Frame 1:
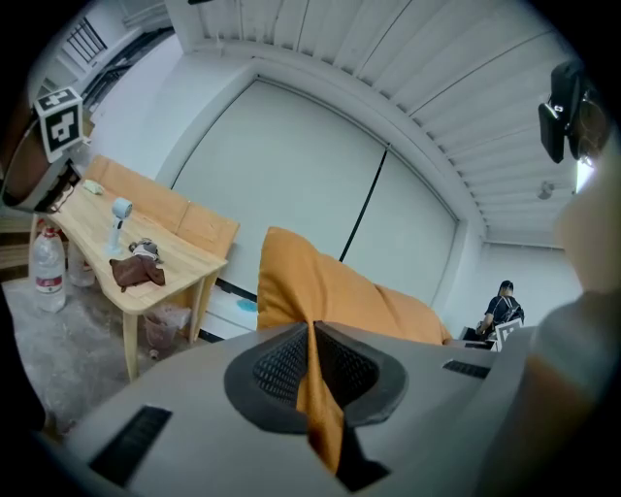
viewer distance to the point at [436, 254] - 1.7m
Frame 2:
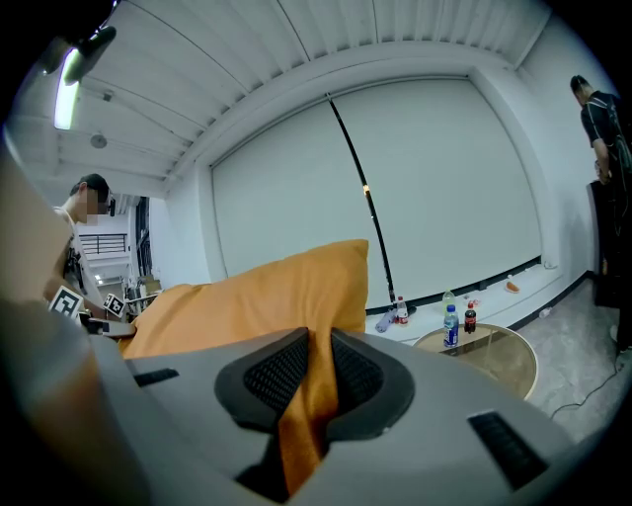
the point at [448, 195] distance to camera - 0.9m
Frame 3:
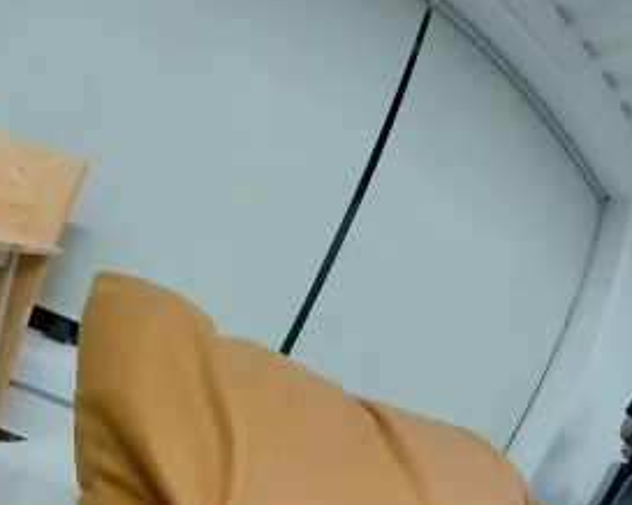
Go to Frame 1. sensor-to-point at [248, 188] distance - 1.2m
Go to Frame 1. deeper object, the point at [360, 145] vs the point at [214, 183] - the point at [360, 145]
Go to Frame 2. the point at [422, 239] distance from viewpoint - 1.0m
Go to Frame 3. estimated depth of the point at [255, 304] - 1.3m
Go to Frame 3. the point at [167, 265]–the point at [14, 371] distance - 0.6m
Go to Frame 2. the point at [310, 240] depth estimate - 1.3m
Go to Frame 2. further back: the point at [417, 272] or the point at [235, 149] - the point at [235, 149]
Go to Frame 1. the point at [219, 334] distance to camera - 1.0m
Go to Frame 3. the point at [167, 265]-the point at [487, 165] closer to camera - the point at [167, 265]
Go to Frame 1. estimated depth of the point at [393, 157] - 1.4m
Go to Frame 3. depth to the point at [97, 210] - 1.1m
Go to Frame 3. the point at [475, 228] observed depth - 1.8m
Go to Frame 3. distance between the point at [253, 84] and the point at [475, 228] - 1.2m
